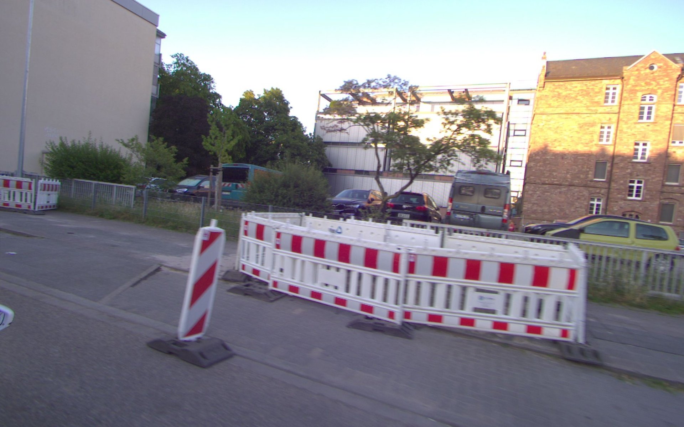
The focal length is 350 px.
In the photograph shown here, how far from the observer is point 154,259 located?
280 inches

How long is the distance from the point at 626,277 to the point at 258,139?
139 ft

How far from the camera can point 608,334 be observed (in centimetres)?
512

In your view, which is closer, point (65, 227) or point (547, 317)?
point (547, 317)

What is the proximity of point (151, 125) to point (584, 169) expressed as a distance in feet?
145

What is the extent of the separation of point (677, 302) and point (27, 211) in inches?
690

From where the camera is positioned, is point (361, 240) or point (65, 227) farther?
point (65, 227)

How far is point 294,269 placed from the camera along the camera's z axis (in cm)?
535

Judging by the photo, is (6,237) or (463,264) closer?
(463,264)

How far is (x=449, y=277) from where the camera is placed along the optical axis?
4380 mm

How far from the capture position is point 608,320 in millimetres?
5918

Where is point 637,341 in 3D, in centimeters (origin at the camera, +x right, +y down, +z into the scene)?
(411, 160, 491)

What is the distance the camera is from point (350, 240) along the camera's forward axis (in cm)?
743

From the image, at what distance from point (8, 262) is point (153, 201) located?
7537 millimetres

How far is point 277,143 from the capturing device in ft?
139

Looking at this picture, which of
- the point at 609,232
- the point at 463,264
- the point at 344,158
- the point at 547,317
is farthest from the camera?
the point at 344,158

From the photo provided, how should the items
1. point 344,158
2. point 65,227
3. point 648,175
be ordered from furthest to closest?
point 344,158, point 648,175, point 65,227

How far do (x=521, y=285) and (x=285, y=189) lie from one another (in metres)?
9.13

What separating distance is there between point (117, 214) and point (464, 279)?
41.4 ft

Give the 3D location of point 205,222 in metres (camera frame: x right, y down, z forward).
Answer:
(-4.69, -0.02, 11.97)

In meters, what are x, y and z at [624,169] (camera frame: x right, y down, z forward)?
(29.04, -5.35, 36.37)

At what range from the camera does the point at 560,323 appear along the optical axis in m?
5.67

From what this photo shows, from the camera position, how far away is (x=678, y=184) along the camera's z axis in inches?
1384
